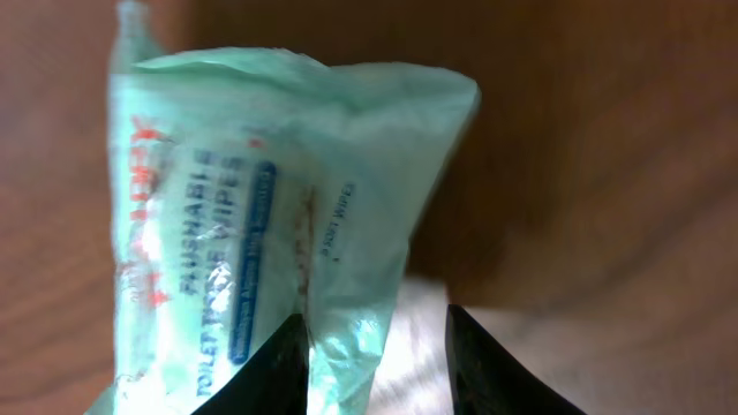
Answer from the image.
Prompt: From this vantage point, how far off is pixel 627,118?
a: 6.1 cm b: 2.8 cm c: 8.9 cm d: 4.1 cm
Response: c

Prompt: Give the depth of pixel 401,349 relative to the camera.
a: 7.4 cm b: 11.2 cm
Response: b

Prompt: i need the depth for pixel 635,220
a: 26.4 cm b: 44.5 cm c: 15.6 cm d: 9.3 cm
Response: d

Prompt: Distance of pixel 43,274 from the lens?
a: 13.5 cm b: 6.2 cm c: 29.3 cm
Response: a

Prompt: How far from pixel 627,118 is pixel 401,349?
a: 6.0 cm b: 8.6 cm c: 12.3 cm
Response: b

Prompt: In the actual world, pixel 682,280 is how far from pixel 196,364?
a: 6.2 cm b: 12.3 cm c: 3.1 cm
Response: b

